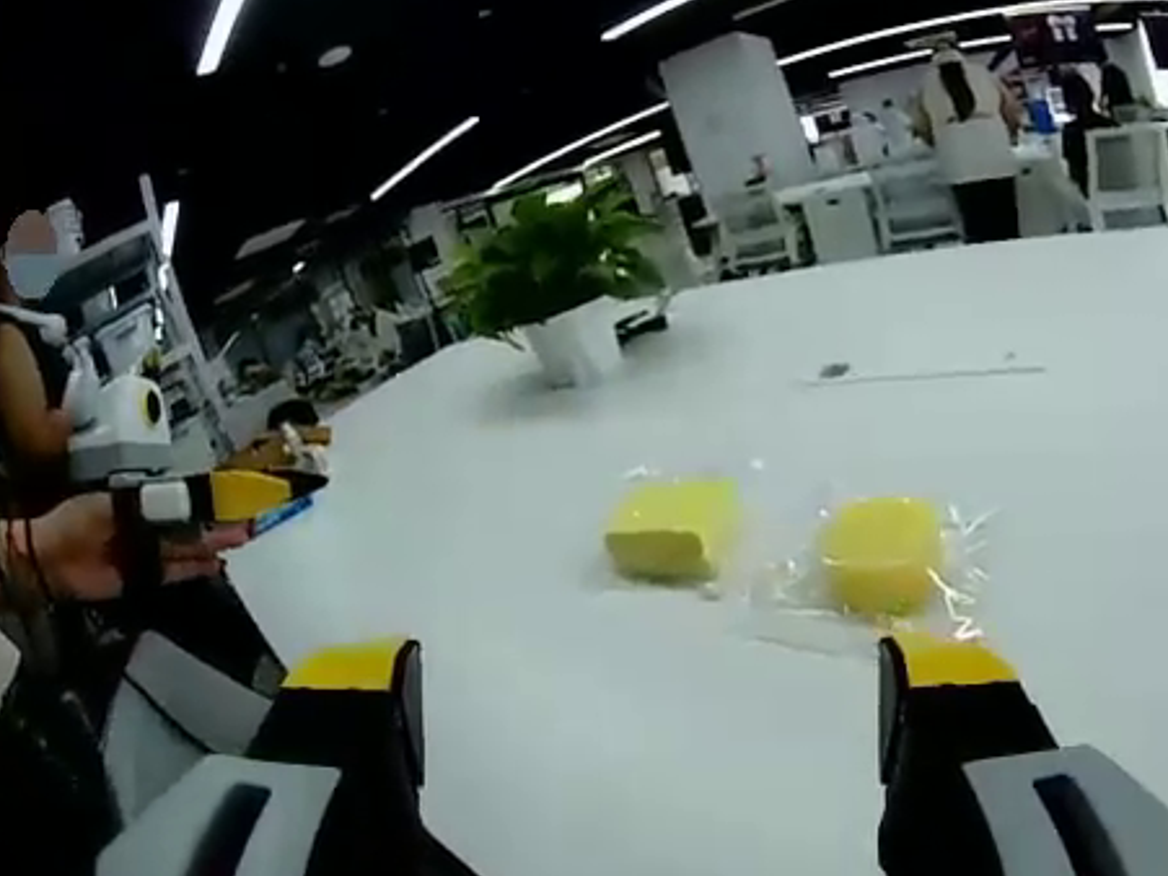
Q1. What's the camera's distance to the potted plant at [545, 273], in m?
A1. 0.788 m

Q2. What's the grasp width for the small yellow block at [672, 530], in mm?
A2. 97 mm

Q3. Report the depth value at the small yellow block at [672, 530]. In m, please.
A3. 0.380 m

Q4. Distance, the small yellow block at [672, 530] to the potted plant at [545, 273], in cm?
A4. 52.6 cm

